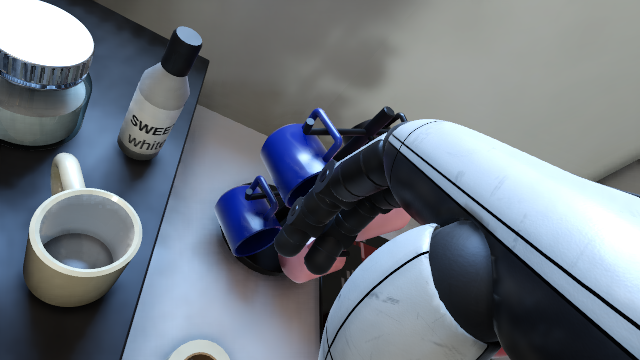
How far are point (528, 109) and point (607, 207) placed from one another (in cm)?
60.5

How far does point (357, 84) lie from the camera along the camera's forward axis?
574 millimetres

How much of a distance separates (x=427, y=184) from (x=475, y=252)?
0.034 metres

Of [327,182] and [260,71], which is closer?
[327,182]

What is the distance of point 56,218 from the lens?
22.1 centimetres

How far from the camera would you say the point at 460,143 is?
0.415ft

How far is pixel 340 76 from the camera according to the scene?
563mm

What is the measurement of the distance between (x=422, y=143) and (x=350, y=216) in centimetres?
12.0

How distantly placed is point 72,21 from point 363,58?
37.1 centimetres

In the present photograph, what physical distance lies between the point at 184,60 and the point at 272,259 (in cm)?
25.5

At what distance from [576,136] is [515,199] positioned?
2.252 feet

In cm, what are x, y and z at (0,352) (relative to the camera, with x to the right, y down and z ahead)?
(-16.3, 8.8, 20.1)

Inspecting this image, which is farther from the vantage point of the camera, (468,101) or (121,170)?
(468,101)

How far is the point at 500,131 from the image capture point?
25.53 inches

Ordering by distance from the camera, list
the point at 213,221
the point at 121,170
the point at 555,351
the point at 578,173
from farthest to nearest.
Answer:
the point at 578,173 → the point at 213,221 → the point at 121,170 → the point at 555,351

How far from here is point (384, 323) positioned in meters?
0.102

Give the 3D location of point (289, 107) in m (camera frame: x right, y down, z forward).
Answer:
(-0.047, -0.111, 0.605)

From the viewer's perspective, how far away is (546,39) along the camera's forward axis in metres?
0.522

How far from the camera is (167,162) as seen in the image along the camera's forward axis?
0.322 meters

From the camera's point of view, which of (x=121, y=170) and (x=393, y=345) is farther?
(x=121, y=170)

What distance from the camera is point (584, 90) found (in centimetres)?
58.6

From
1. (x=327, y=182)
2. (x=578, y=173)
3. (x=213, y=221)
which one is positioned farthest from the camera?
(x=578, y=173)

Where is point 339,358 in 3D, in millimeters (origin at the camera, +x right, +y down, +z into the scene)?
(6, 51, 112)
